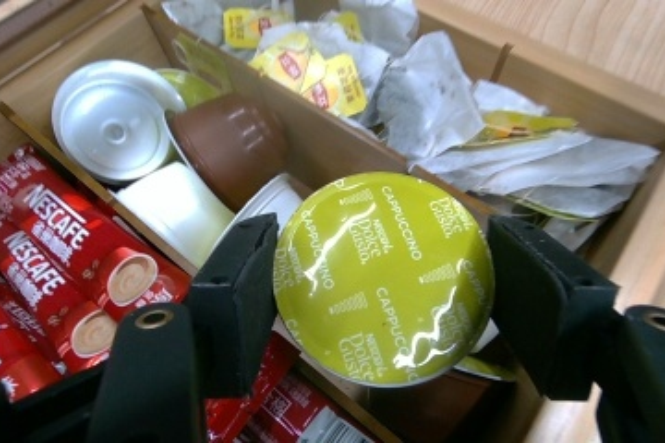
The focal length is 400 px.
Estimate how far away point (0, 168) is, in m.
0.154
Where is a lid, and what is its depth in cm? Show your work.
Location: (383, 272)
Endpoints: (274, 278), (492, 278)
Size in the image = 492 - 274 = 218 px
Physical size ≈ 4.6 cm
Depth = focal length * physical size / size in the image = 400 * 4.6 / 218 = 8.4 cm
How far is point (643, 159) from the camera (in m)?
0.135
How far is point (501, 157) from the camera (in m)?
0.136
